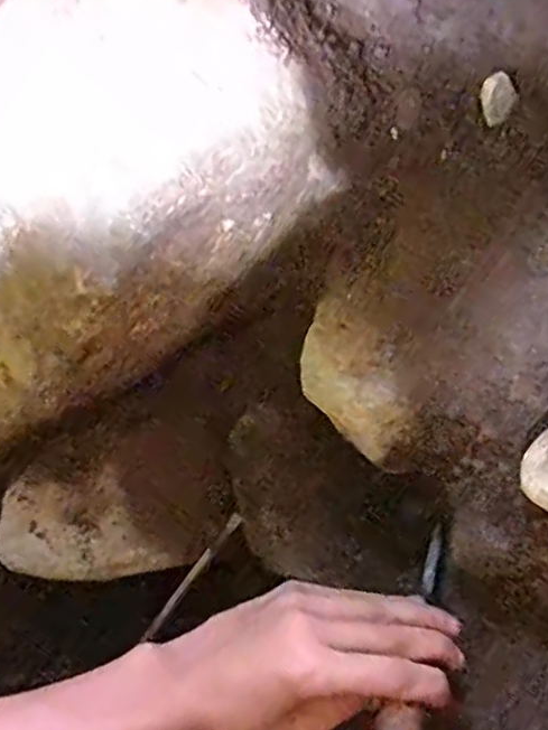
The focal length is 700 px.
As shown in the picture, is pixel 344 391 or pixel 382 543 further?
pixel 382 543

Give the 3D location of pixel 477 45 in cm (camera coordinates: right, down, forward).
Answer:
(13.3, -20.7, 46.1)

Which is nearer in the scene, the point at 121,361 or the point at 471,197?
the point at 471,197

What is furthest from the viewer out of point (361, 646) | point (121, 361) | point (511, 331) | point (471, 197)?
point (121, 361)

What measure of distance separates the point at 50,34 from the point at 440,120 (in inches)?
9.38

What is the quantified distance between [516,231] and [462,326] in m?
0.068

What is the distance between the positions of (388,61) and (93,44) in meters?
0.188

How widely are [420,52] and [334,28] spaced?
6.1 cm

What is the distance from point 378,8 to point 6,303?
30.5cm

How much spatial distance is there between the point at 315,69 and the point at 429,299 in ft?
0.481

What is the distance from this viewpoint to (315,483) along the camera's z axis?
0.507m

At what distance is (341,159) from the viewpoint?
43.0 cm

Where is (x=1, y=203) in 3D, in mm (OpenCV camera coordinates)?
(-160, -95, 424)

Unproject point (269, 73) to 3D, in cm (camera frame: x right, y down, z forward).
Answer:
(-0.2, -15.8, 38.9)

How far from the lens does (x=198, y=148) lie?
0.373 m

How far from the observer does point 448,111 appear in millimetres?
457

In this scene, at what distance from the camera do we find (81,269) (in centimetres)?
40.5

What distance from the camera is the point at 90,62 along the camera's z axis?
382 mm

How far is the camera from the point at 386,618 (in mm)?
368

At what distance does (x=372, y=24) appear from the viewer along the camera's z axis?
0.463 m

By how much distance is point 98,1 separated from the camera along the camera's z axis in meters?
0.387

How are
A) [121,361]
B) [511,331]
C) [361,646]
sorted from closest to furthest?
[361,646], [511,331], [121,361]

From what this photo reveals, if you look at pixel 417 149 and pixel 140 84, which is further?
pixel 417 149
